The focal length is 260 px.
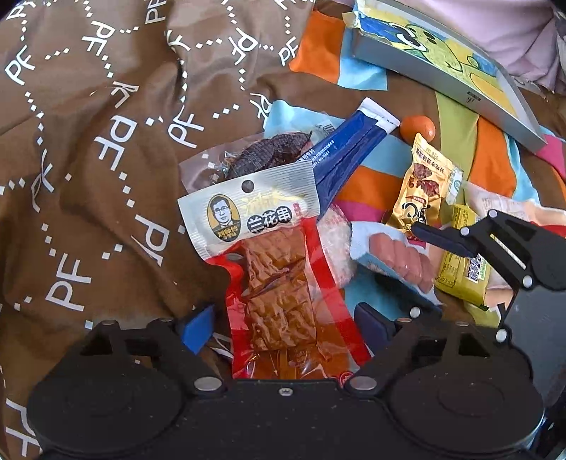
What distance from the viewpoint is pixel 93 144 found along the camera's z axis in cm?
12.1

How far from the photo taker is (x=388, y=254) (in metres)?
0.174

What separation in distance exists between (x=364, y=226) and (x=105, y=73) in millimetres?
242

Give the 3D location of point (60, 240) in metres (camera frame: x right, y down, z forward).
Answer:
(-0.134, -0.003, 0.115)

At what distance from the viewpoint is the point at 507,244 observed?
13.7 centimetres

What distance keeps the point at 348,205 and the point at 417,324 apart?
0.134 metres

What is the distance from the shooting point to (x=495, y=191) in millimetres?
258

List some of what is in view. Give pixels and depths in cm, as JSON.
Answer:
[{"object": "cartoon lid", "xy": [442, 71], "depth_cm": 22.0}, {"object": "red tofu-strip packet", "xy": [279, 283], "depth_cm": 13.8}, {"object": "gold packet", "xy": [421, 188], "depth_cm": 21.8}, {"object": "blue packet", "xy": [346, 156], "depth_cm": 19.6}, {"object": "yellow packet", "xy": [460, 269], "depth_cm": 19.1}, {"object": "small orange ball", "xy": [417, 127], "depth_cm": 21.6}]

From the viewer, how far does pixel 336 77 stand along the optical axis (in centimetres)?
25.9

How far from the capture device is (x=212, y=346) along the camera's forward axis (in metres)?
0.128

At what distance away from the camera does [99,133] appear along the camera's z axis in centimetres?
12.2

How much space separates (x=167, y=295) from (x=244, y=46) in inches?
8.35

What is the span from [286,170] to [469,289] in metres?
0.177

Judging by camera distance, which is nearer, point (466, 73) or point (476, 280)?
point (476, 280)

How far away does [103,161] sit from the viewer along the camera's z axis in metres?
0.124

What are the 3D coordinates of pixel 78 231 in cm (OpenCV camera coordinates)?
(-12.2, -0.8, 12.0)

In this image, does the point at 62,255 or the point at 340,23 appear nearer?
the point at 62,255

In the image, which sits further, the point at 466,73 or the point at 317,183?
the point at 466,73
